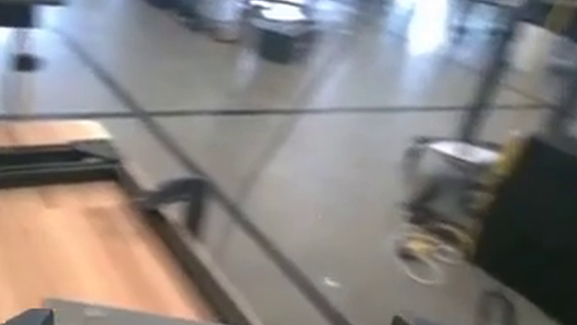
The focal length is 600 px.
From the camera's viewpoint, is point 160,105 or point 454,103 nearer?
point 160,105

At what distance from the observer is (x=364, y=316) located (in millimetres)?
2096

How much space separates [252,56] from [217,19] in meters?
0.634

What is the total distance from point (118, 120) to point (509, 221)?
1887 millimetres

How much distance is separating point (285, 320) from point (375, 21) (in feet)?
14.698

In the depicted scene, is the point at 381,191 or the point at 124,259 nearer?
the point at 124,259

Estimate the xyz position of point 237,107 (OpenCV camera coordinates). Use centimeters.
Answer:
(-31.5, -32.6, 364.3)

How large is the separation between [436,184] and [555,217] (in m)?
0.809

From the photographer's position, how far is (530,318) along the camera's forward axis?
2.346 meters

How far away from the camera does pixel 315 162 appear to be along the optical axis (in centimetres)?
319.0

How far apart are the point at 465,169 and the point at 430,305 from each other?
1026 mm

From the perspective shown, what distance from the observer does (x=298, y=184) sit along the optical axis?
2.899m

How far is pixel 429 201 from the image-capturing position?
9.859ft

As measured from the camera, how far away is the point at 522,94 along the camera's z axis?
397.8 cm

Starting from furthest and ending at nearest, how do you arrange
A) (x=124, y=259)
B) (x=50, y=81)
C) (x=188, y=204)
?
(x=50, y=81)
(x=188, y=204)
(x=124, y=259)

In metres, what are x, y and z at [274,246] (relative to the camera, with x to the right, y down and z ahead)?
(-0.059, 0.333, 2.351)

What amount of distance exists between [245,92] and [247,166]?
1.071 m

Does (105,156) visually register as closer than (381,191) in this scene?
Yes

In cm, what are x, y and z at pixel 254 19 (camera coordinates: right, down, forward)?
(-29.0, -111.7, 486.9)

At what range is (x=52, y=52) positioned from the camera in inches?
148.67

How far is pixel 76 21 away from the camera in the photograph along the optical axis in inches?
177.43

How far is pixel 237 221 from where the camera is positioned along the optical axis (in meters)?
2.455

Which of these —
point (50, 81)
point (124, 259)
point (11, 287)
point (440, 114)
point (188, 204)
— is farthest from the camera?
point (440, 114)
